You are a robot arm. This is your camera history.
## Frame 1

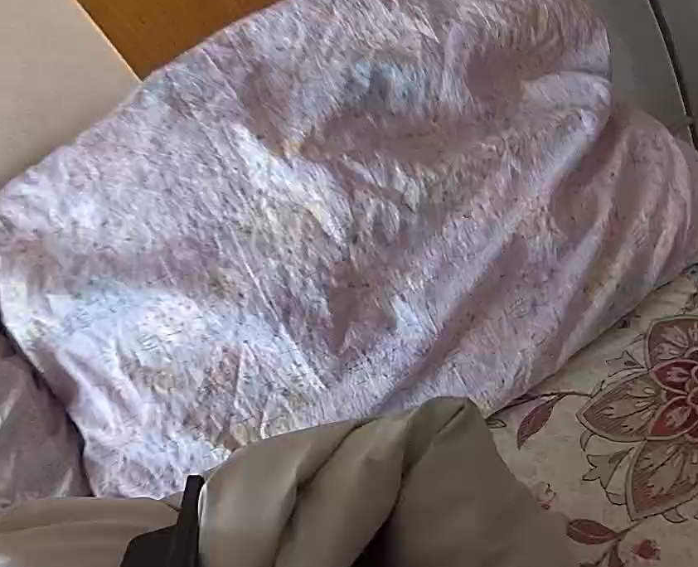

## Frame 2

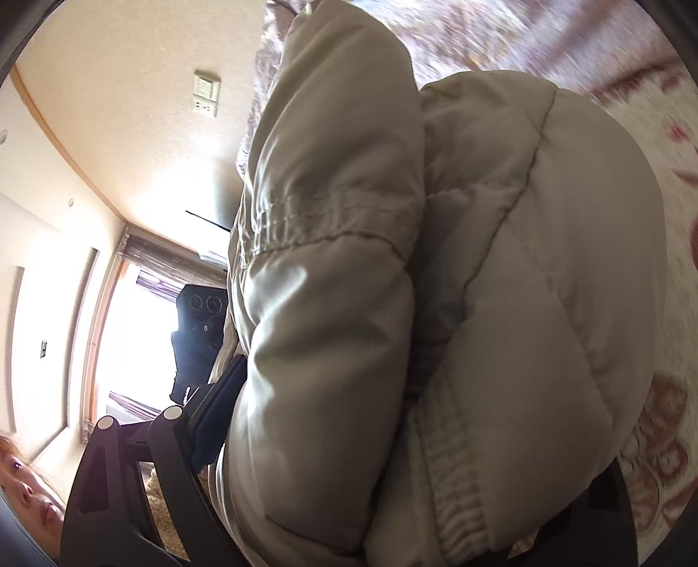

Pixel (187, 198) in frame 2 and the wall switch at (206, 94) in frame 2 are nine hundred sixty-six millimetres apart.
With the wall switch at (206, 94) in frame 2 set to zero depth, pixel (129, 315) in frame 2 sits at two thousand two hundred sixty-two millimetres.
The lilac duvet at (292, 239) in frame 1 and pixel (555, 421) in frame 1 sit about one hundred ninety-eight millimetres from each other.
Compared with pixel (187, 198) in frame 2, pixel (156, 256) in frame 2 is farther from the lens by one thousand four hundred eighty millimetres.
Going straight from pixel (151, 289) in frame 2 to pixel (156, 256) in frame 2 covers five hundred one millimetres.
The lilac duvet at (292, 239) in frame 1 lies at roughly two hundred ninety-nine millimetres from the camera.
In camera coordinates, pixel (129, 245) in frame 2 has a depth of two thousand five hundred sixty-three millimetres.
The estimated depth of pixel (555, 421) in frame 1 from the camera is two hundred ninety-five millimetres.
